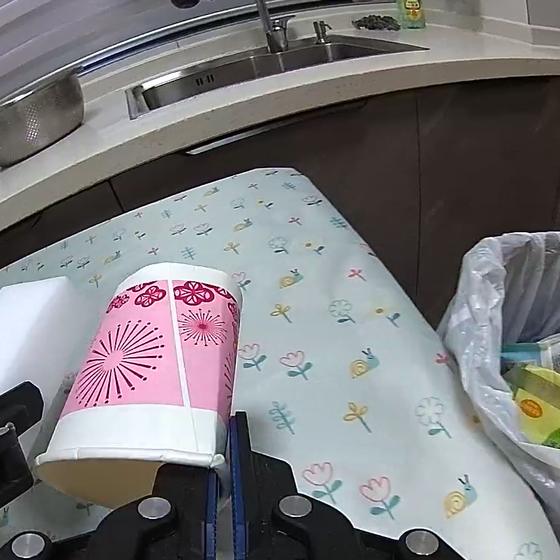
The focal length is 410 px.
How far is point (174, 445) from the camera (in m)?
0.099
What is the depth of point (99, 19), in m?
0.797
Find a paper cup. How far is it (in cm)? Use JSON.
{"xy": [156, 372], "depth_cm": 11.7}
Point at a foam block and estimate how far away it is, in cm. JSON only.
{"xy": [6, 346], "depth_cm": 17.0}
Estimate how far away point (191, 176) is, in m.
0.549
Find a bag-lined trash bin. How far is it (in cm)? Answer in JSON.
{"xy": [484, 294], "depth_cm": 20.0}
